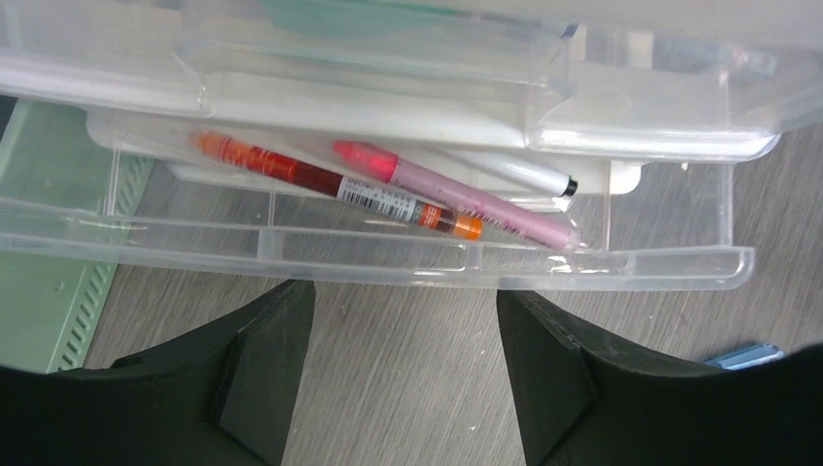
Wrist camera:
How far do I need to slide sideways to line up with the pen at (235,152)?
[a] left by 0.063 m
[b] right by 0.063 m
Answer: a
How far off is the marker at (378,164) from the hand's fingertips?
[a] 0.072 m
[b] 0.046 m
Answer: b
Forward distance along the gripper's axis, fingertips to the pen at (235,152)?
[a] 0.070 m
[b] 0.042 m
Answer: b
